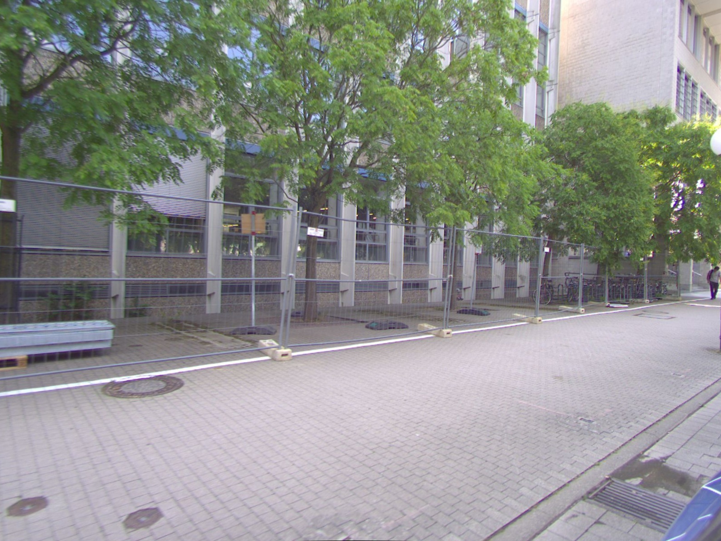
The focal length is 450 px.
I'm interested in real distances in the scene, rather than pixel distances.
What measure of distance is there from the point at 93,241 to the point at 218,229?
3.32m

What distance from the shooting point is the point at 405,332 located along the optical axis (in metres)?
8.34

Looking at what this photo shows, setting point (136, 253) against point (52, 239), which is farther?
point (136, 253)

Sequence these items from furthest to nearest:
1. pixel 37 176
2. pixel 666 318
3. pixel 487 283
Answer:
pixel 487 283 > pixel 666 318 > pixel 37 176

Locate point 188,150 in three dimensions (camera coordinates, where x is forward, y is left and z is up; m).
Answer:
(6.10, 2.36, 1.58)

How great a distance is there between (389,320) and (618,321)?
21.0ft

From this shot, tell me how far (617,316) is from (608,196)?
4.34m

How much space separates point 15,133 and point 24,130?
4.8 inches

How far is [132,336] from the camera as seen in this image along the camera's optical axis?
284 inches

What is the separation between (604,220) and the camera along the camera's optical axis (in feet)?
46.4

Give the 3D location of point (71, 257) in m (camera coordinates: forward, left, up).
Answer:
(11.65, 7.55, 0.33)

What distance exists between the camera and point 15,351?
5113mm

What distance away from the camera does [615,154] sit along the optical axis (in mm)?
14382

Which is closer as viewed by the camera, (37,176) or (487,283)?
(37,176)

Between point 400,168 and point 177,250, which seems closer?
point 400,168

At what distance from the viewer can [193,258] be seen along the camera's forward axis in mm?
13770

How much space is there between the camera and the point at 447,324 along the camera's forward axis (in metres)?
9.65

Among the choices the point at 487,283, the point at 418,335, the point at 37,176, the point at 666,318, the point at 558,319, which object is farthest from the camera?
the point at 487,283

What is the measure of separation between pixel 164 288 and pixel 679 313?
15.8 meters

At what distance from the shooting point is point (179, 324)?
8.85m

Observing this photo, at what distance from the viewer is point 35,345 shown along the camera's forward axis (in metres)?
5.07

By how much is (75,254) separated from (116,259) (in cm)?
96

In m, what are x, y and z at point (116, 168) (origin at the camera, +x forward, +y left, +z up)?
(5.00, 2.74, 1.10)
